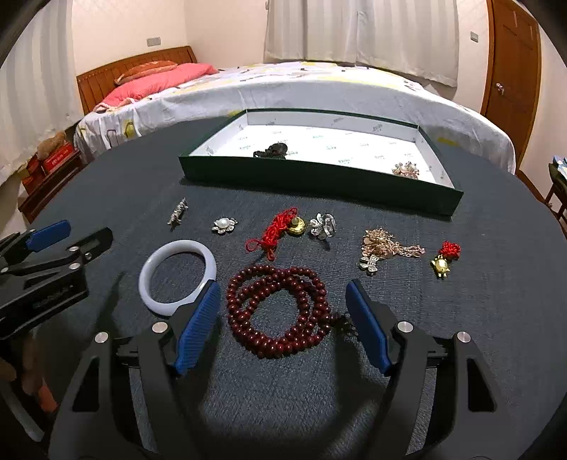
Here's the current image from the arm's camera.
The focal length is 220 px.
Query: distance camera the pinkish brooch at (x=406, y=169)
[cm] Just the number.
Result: 22.5
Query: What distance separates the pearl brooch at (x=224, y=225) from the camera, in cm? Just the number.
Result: 19.2
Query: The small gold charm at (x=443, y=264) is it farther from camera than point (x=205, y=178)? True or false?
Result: false
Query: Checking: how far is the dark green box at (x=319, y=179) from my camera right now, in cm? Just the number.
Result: 21.1
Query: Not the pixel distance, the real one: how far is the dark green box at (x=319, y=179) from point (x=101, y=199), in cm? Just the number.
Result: 33.9
